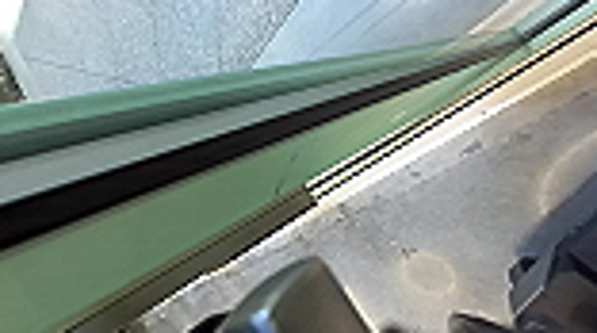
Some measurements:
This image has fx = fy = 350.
Prompt: Depth ordering question: the point at (487, 288) in front of the point at (24, 181) relative to the camera? Answer yes or no.
Response: no

Prompt: Depth ordering question: the point at (549, 32) in front of the point at (510, 120) relative to the camera? Answer yes or no.
Response: yes

Prompt: Depth ordering question: the point at (66, 143) in front of the point at (487, 162) relative to the camera? Answer yes or no.
Response: yes

Prompt: The point at (63, 204): less than 10 in from camera? Answer yes or no.
Response: yes

Prompt: Measure the straight-line distance from the point at (63, 204) to the point at (510, 120).
Response: 42.5 in

